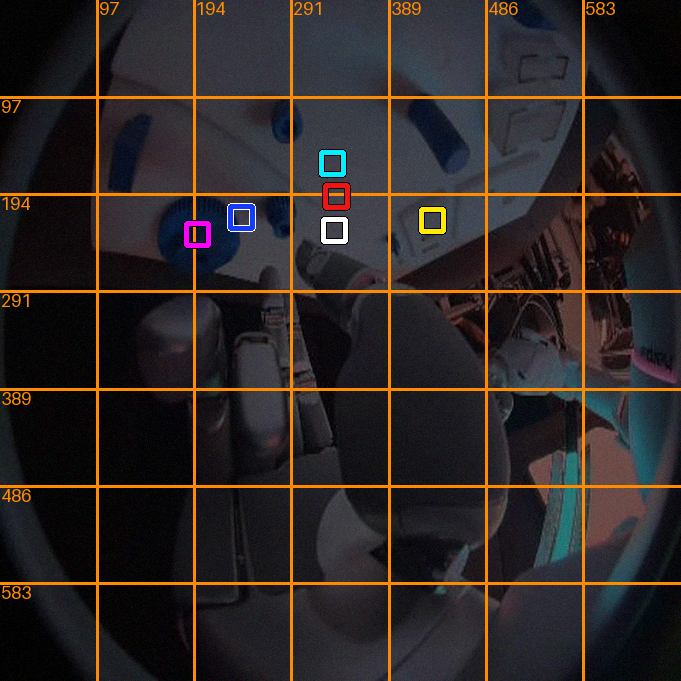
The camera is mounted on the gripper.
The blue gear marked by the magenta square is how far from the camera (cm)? 9.7 centimeters
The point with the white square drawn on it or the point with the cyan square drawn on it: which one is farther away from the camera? the point with the white square drawn on it
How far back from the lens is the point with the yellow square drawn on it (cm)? 17.9 centimeters
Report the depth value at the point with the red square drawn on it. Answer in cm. 12.8 centimeters
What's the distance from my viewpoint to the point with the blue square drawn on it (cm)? 12.1 centimeters
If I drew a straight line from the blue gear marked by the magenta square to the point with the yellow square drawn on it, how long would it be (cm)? 21.7 centimeters
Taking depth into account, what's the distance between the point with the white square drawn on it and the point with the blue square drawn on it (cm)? 8.5 centimeters
